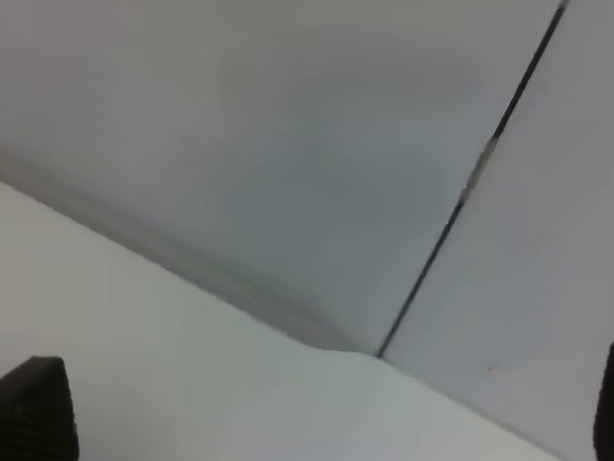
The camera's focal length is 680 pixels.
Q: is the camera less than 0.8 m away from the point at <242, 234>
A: Yes.
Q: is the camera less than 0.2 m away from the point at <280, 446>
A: No.
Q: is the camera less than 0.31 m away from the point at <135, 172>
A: No.
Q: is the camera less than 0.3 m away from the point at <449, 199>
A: No.
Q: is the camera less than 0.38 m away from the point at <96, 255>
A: No.
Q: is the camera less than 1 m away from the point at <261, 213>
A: Yes.
